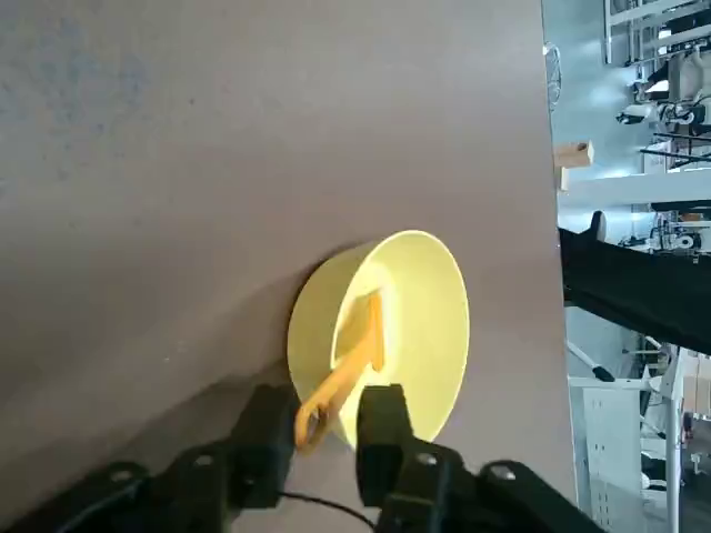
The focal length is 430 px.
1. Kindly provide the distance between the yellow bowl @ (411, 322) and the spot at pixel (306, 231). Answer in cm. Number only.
9.6
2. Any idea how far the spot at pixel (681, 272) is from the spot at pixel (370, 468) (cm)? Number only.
95.3
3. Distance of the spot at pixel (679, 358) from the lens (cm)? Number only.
197.6
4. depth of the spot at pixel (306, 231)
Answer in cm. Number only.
22.2
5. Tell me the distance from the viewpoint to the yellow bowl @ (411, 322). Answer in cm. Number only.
27.4
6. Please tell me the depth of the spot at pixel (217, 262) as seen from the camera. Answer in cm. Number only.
18.5
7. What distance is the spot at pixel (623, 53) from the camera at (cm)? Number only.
345.6
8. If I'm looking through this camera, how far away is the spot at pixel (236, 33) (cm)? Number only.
18.9
